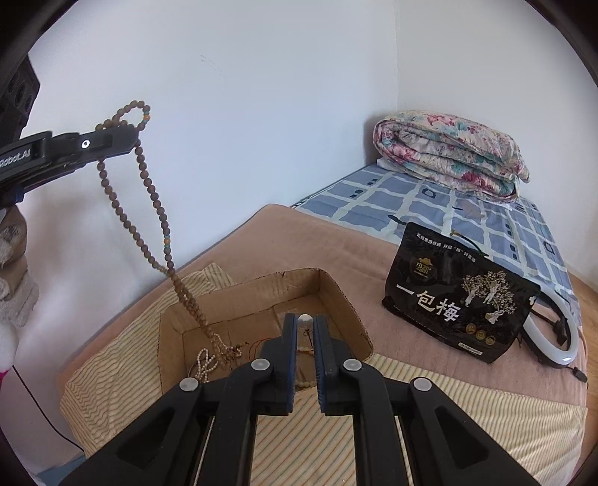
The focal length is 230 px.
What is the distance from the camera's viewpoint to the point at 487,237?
545mm

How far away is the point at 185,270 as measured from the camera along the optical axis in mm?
460

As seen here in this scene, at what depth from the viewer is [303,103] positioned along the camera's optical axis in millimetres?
573

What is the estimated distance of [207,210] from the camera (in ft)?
1.609

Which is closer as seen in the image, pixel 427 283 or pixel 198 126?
pixel 427 283

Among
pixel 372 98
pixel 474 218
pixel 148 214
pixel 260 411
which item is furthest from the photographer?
pixel 372 98

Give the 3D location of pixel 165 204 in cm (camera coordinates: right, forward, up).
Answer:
(-27.3, 39.7, 11.1)

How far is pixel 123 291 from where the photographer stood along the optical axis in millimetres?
377

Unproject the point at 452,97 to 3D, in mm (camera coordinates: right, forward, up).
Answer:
(890, 872, 954)

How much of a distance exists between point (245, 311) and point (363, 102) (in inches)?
38.60

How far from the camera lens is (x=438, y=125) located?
0.701 meters

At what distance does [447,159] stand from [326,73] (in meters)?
0.616

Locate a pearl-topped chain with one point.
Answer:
(305, 320)

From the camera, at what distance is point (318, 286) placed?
37.9 centimetres

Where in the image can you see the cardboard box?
[262, 295]

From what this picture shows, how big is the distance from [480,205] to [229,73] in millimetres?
968

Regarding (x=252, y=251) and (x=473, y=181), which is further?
(x=473, y=181)

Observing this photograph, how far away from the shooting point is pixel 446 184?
2.733 feet

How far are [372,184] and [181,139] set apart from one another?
2.320ft

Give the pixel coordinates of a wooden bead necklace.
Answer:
(150,187)
